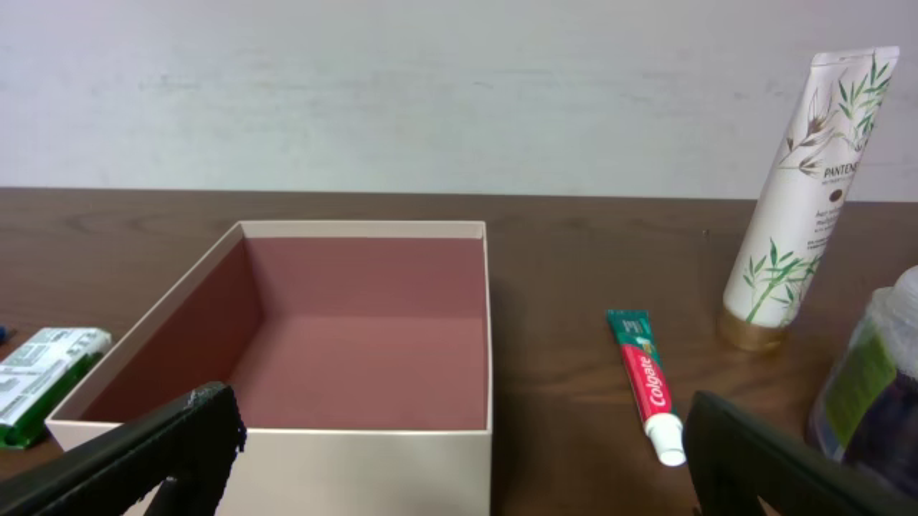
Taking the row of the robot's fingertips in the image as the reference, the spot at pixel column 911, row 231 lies above it.
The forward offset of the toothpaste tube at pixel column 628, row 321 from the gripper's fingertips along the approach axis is 24.5 centimeters.
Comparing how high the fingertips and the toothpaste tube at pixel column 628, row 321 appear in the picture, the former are lower.
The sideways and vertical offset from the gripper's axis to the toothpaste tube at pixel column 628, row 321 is 13.7 centimeters right and 13.1 centimeters down.
